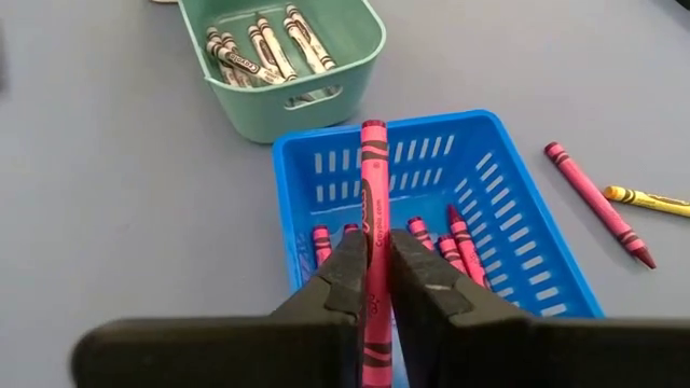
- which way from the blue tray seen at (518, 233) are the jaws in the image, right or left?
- Left.
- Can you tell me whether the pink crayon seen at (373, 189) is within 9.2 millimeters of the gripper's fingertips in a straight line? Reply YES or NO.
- NO.
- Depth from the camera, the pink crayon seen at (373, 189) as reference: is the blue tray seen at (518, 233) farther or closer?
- Farther.
